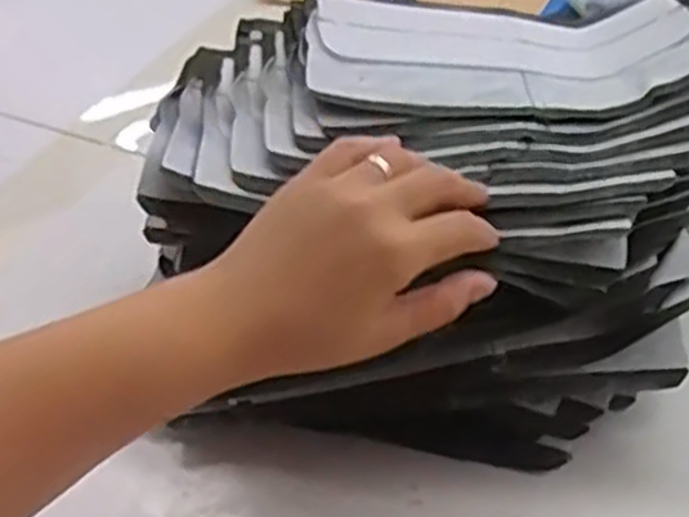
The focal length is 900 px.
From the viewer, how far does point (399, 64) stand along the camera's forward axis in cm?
49.3

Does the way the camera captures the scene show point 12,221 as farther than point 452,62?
Yes

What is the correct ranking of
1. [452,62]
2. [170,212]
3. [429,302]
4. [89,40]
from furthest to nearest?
[89,40]
[452,62]
[170,212]
[429,302]

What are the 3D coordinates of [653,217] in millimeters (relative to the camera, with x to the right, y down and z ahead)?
(148, -20, 424)

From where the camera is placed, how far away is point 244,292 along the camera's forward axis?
349mm

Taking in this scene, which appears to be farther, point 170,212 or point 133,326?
point 170,212

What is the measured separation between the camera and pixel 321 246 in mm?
351

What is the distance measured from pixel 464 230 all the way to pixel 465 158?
7.6cm

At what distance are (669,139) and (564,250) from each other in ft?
0.29

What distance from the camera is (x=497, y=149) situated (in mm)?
444

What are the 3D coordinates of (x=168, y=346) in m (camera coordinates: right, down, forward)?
(-0.065, 0.033, 0.342)

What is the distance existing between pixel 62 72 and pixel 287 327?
81.5cm

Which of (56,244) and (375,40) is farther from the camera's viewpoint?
(56,244)

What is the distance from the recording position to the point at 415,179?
371 mm

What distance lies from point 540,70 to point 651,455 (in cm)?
21.8

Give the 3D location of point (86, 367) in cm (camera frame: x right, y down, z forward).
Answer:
(-9.3, 4.0, 33.5)

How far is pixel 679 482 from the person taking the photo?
437 millimetres

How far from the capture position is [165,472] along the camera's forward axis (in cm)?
47.1

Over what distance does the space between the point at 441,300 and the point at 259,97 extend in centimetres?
15.8

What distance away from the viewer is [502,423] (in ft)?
1.47

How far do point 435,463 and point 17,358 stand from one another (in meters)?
0.22

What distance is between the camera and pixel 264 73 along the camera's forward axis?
1.591 feet

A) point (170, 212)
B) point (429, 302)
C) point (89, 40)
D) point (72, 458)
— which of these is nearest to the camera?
point (72, 458)
